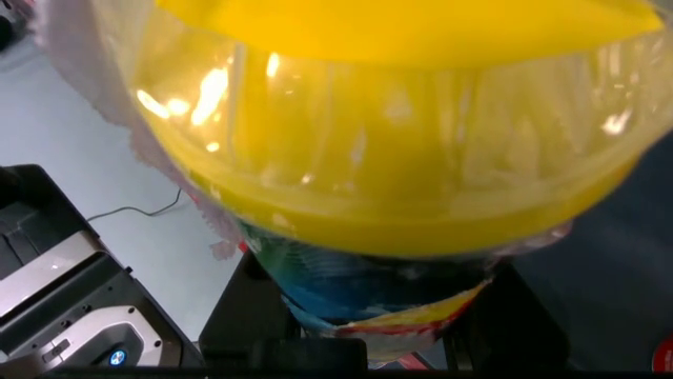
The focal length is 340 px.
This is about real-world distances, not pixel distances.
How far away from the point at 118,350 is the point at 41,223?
0.768ft

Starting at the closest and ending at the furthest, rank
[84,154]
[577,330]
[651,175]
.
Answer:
[577,330] < [651,175] < [84,154]

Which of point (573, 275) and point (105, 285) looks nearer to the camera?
point (573, 275)

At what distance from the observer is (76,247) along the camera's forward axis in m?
0.473

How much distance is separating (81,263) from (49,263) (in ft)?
0.123

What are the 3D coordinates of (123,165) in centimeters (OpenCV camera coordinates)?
(-97.2, -11.0, 160.3)

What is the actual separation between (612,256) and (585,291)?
4.0 centimetres

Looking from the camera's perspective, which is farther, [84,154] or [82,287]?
[84,154]

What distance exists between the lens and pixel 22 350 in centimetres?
40.5

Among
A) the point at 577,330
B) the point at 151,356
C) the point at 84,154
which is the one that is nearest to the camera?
the point at 577,330

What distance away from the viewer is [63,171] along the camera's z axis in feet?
5.352

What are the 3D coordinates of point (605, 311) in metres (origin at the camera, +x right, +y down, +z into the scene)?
(0.194, 0.087, 0.245)

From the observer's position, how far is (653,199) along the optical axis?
29.0 cm

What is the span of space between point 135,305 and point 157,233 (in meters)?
1.098

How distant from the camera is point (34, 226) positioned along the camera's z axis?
19.35 inches

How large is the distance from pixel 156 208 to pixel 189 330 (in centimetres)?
54.4

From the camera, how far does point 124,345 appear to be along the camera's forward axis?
410 millimetres

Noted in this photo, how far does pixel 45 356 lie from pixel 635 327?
568mm

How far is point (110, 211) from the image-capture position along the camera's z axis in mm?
1495

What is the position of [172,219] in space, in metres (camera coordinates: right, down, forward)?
(-0.670, 0.125, 1.447)

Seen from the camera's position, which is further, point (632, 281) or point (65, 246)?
point (65, 246)

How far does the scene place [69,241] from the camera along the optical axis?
0.478 m

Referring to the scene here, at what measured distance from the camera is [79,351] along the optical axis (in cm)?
39.5
